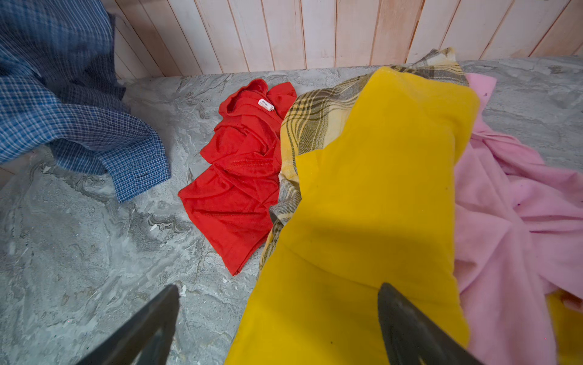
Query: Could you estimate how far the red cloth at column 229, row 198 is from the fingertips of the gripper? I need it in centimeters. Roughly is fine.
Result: 25
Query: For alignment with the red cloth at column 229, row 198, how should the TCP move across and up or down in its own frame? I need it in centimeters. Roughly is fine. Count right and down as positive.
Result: [-7, 9]
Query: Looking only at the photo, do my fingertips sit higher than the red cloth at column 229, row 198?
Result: no
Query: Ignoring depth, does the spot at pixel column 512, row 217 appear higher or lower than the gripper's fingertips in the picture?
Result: higher
